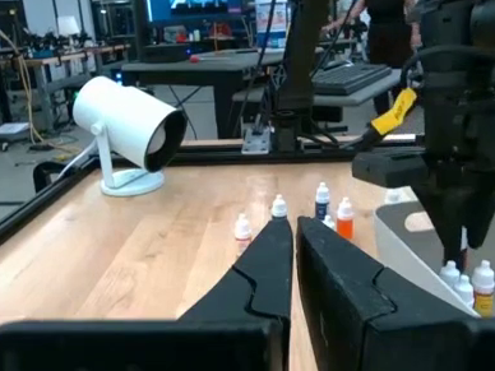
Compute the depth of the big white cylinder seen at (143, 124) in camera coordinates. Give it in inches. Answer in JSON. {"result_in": 22.9}
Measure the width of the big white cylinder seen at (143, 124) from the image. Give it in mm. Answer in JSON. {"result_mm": 97}
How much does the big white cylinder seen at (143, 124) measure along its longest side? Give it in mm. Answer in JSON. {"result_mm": 168}
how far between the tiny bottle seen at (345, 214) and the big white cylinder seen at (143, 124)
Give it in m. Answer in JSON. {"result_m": 0.302}
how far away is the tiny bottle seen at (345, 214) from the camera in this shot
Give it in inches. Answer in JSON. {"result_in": 19.1}
